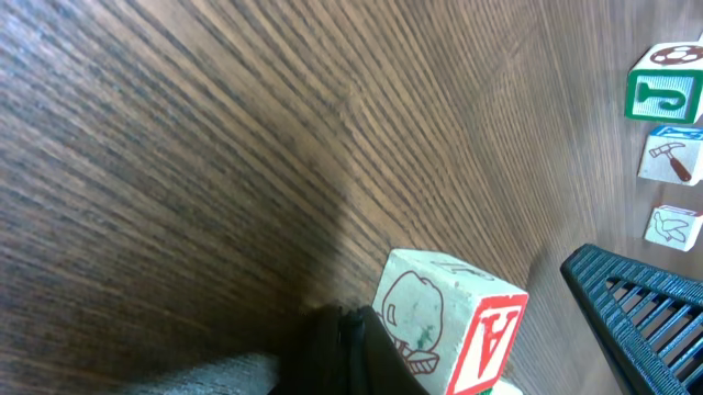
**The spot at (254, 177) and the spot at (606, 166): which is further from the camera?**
The spot at (606, 166).

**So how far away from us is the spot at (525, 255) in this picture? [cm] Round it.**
17 centimetres.

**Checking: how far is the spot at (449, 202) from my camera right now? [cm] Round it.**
Roughly 12 centimetres from the viewpoint.

